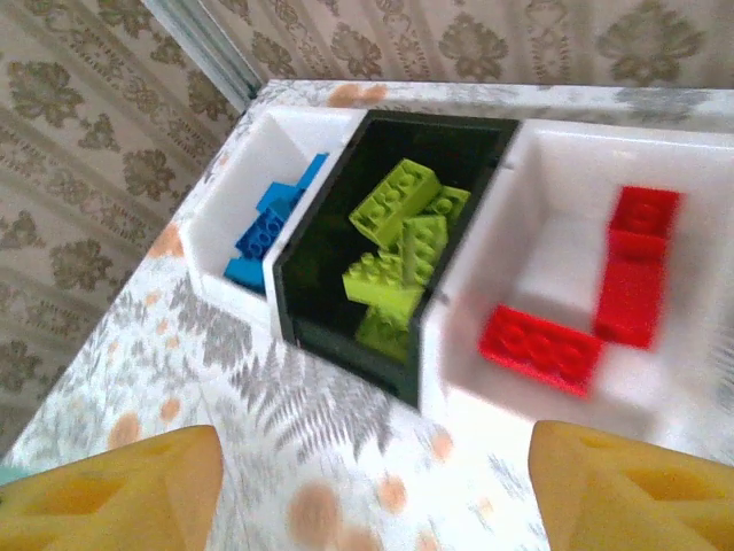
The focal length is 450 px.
Tell me the distance from the viewpoint to the surface at 98,162. Measure in inches.
=> 20.9 inches
Camera-to-surface at 227,180 range in inches?
=> 15.3 inches
Okay, the surface at 484,468 versus the surface at 653,35: which one's closer to the camera?
=> the surface at 484,468
Looking at this photo, what's the depth of the surface at 514,372 in inches?
=> 10.8 inches
